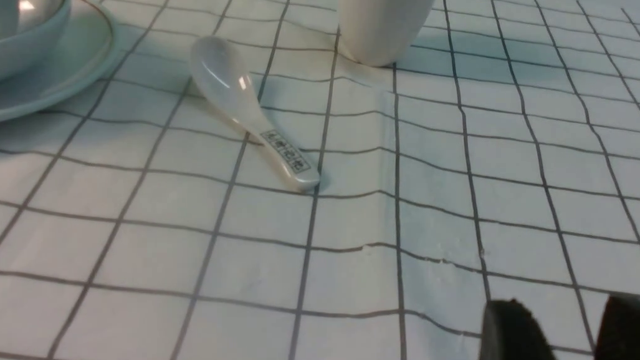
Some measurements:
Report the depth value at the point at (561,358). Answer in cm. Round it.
Close to 24cm.
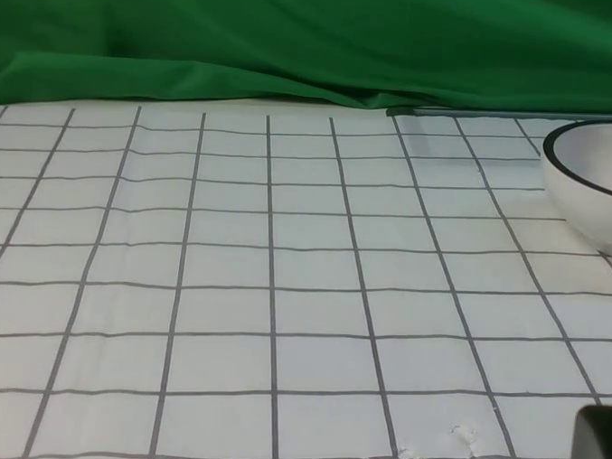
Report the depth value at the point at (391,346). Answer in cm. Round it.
Close to 38cm.
